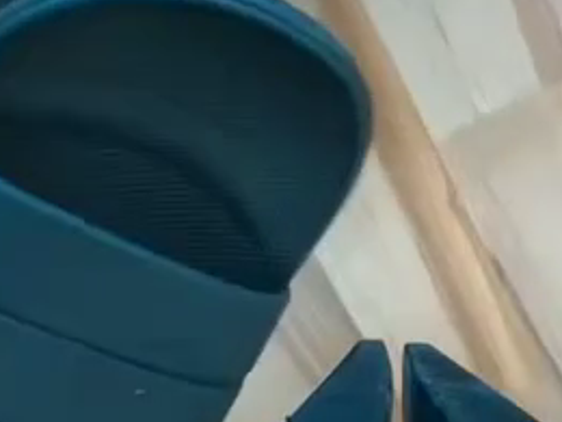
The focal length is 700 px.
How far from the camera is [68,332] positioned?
14.1cm

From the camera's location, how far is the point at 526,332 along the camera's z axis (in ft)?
0.68

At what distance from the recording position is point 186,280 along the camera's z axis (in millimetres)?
145

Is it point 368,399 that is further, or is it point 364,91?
point 364,91

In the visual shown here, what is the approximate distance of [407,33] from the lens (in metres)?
0.19

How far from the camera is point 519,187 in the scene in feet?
0.65

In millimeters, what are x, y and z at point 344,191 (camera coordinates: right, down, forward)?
(15, -4, 167)

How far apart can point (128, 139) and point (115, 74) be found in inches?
0.57

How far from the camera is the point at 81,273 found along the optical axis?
0.459 feet

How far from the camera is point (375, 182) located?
0.651 feet

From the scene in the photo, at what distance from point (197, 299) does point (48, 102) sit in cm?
5.3

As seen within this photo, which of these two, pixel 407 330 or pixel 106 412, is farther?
pixel 407 330

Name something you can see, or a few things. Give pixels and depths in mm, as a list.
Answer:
- black slide [78, 286]: 140 mm

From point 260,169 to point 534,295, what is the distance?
9.7 centimetres

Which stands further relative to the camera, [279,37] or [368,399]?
[279,37]

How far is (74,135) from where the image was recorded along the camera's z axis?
0.16 m

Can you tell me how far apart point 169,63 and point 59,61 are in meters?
0.02

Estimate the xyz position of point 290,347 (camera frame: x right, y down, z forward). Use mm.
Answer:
(3, 42, 212)
